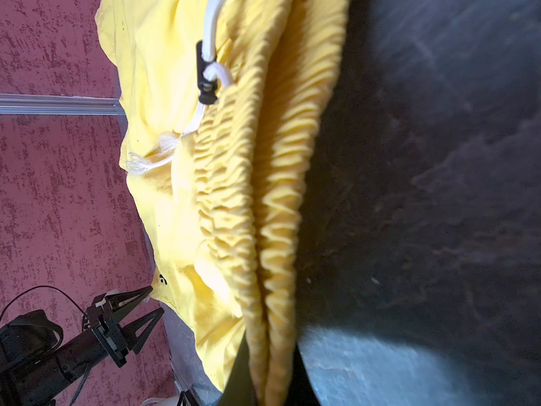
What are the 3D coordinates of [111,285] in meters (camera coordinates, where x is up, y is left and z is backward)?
(-0.214, 0.444, -0.626)

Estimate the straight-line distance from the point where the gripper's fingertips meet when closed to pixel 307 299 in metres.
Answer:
0.036

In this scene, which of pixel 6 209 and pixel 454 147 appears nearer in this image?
pixel 454 147

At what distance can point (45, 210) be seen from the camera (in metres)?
0.580

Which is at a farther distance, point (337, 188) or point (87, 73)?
point (87, 73)

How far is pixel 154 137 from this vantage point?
0.218 metres

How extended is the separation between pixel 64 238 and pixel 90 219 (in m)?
0.071

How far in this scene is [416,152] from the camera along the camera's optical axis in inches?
2.73

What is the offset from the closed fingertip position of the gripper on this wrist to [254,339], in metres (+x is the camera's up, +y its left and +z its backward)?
(0.011, 0.001, 0.028)

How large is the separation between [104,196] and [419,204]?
0.796 metres

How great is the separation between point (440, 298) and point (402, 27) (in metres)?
0.076

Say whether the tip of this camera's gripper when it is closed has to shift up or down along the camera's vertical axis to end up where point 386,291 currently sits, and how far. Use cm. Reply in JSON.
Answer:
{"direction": "up", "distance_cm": 1.8}

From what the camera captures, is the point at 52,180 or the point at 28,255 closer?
the point at 28,255

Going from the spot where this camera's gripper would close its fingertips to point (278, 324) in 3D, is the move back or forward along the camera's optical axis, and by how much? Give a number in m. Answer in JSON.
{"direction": "back", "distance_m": 0.028}

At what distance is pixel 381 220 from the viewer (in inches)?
3.23

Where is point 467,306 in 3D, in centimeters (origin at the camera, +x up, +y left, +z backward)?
(-2.8, -5.6, -6.7)

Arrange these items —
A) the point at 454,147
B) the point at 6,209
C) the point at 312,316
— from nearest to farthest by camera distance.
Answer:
the point at 454,147 < the point at 312,316 < the point at 6,209

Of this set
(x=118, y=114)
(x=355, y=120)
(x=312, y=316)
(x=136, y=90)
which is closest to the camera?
(x=355, y=120)

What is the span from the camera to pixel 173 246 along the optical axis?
21.2 centimetres

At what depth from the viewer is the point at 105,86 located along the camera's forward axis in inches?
25.32

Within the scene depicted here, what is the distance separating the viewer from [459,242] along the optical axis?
6.6cm

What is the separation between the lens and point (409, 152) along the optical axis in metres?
0.071

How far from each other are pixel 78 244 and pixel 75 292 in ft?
0.382

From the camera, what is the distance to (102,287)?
0.613m

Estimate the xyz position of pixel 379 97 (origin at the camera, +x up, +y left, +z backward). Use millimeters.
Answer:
(32, -35, -74)

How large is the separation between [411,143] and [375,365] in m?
0.083

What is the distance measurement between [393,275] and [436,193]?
3.1 centimetres
